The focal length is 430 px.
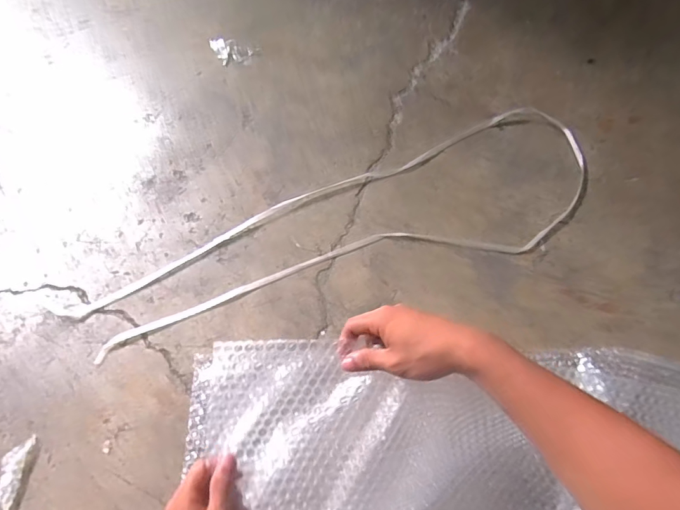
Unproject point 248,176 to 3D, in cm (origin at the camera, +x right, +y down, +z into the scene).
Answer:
(-17.2, -14.8, 81.0)

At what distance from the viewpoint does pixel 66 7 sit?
1.078 m

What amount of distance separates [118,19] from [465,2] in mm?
835

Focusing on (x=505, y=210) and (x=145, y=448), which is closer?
(x=145, y=448)

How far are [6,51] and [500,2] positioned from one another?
3.809 feet

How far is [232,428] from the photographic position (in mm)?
445

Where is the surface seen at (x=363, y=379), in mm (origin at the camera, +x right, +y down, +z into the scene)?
(24, 131, 458)

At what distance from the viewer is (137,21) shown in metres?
1.038

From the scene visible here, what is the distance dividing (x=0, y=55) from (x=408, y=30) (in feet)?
3.090

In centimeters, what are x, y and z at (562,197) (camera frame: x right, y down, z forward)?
(38.8, -10.0, 75.3)

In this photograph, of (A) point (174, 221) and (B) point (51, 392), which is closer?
(B) point (51, 392)

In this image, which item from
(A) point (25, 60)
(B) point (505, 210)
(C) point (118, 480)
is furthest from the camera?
(A) point (25, 60)

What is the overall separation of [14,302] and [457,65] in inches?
37.15

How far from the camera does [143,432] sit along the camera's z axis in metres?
0.603

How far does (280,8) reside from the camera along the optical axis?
3.355 feet

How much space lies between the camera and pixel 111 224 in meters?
0.769

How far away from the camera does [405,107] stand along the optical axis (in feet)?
2.882

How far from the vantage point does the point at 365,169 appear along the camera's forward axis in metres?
0.804

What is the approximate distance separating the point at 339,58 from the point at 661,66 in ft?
2.186

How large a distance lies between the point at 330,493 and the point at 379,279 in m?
0.330

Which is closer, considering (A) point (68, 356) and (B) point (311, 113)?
(A) point (68, 356)

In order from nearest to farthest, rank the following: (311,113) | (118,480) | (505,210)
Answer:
(118,480) → (505,210) → (311,113)

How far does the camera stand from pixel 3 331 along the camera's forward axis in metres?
0.685
